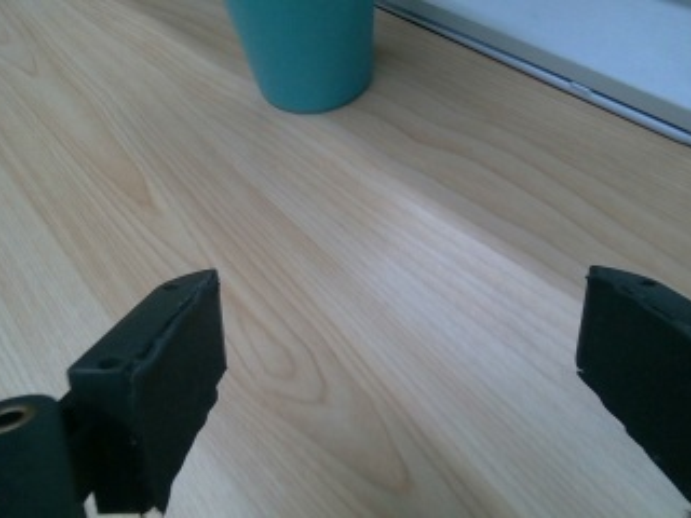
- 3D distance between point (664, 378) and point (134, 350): 8 centimeters
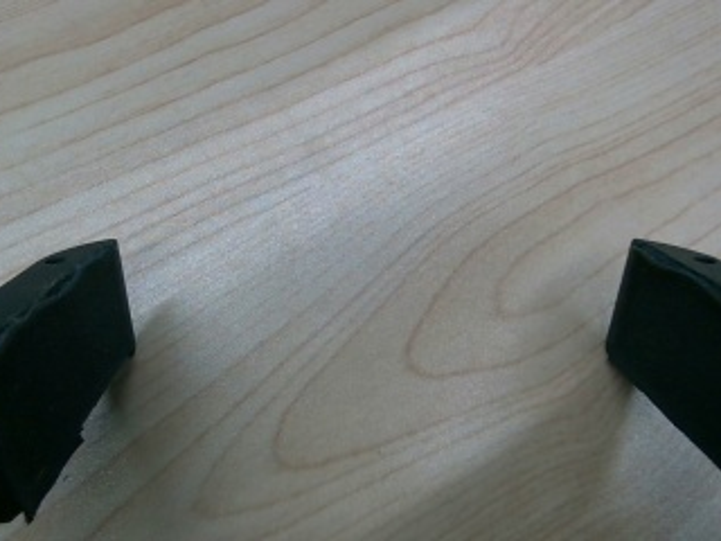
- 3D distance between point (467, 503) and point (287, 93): 10 centimeters
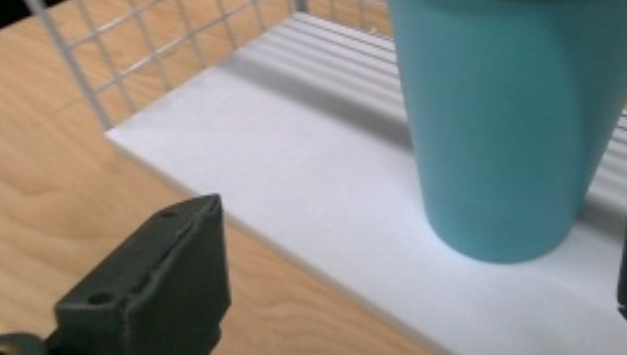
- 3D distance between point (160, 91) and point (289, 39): 9 centimeters
